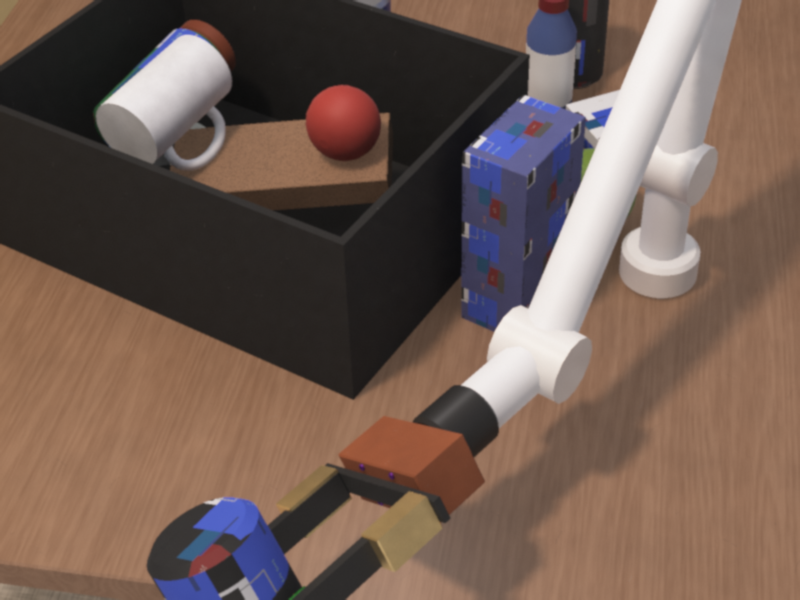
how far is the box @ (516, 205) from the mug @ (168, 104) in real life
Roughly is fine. about 0.3 m
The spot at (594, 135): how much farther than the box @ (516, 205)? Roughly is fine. about 0.3 m
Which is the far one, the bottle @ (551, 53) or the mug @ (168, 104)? the bottle
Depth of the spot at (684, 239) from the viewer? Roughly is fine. about 1.2 m
